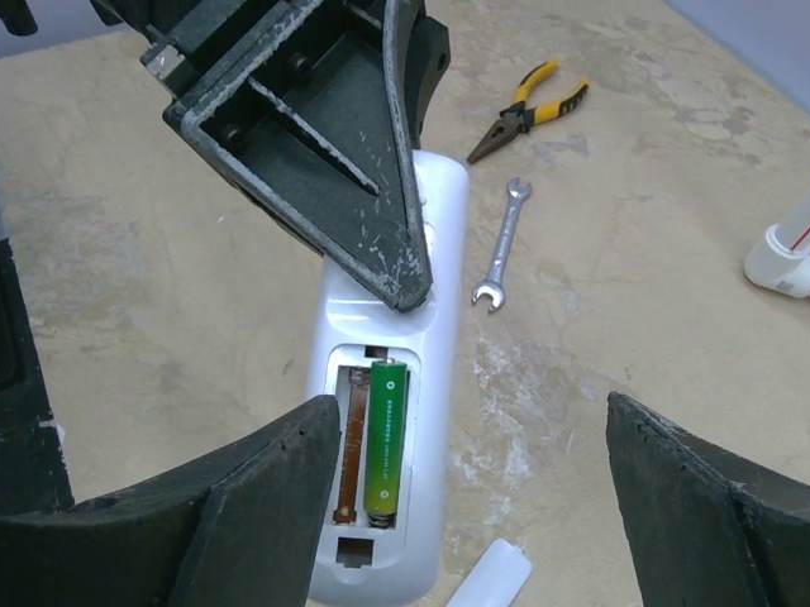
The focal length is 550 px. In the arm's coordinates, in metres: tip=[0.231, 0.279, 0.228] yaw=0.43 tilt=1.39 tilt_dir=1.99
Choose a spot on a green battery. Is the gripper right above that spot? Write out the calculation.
Green battery: at (389, 386)
Where the gripper would land: (453, 549)
Gap right in the picture ≈ -0.023 m
Gap up in the picture ≈ 0.010 m
Picture right, in the arm's axes = (cos(yaw), sin(yaw)) = (cos(0.43), sin(0.43)) = (0.909, 0.417)
Picture up, in the arm's axes = (-sin(yaw), cos(yaw)) = (-0.417, 0.909)
Move = gap right × picture right + gap up × picture up = -0.023 × (0.909, 0.417) + 0.010 × (-0.417, 0.909) = (-0.025, -0.001) m
Target = tip + move = (0.231, 0.279) + (-0.025, -0.001) = (0.206, 0.278) m
Distance to move = √((-0.025)² + (-0.001)²) = 0.025 m
Lined up (within 0.02 m)? 0.025 ≥ 0.02, so no
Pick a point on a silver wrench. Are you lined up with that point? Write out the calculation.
Silver wrench: at (490, 287)
Where the gripper would land: (453, 549)
Gap right in the picture ≈ 0.024 m
Gap up in the picture ≈ 0.184 m
Picture right, in the arm's axes = (cos(yaw), sin(yaw)) = (cos(0.43), sin(0.43)) = (0.909, 0.417)
Picture up, in the arm's axes = (-sin(yaw), cos(yaw)) = (-0.417, 0.909)
Move = gap right × picture right + gap up × picture up = 0.024 × (0.909, 0.417) + 0.184 × (-0.417, 0.909) = (-0.055, 0.177) m
Target = tip + move = (0.231, 0.279) + (-0.055, 0.177) = (0.176, 0.456) m
Distance to move = √((-0.055)² + 0.177²) = 0.185 m
Lined up (within 0.02 m)? 0.185 ≥ 0.02, so no
